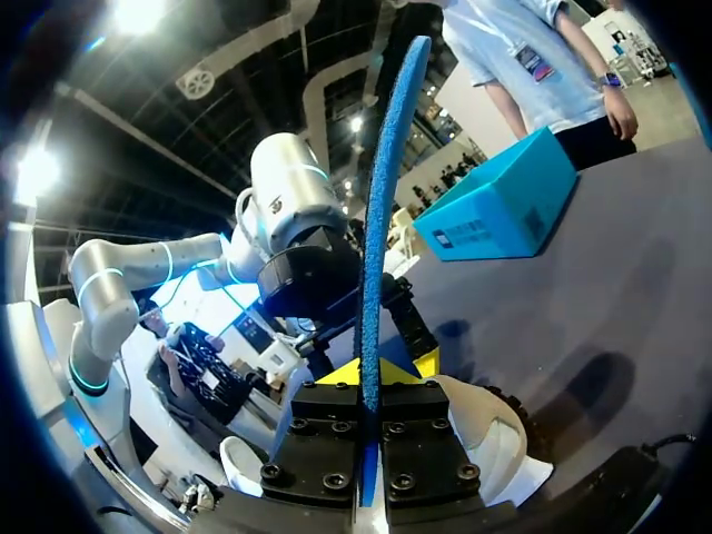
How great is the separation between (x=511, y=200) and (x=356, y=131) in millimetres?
8211

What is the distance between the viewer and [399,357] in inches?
15.89

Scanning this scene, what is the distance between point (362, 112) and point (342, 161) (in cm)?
193.8

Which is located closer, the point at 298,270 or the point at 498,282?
the point at 298,270

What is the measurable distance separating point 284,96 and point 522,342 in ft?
20.72

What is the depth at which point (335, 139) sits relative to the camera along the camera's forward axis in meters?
6.77

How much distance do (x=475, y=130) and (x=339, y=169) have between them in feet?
15.68

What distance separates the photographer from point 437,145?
21.586 feet

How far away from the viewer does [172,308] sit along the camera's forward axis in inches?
53.74

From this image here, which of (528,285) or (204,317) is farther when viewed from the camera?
(204,317)

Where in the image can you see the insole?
(389, 190)

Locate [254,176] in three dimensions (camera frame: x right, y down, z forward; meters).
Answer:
(-0.161, -0.133, 0.272)

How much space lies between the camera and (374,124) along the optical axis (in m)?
6.97

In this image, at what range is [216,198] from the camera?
17.024 ft

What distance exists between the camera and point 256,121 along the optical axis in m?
4.30

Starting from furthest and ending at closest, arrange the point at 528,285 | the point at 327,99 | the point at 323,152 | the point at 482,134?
the point at 323,152 > the point at 327,99 > the point at 482,134 > the point at 528,285

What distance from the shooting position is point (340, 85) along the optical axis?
4.79 metres

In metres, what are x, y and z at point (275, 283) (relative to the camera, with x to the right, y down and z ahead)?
(-0.068, 0.007, 0.156)
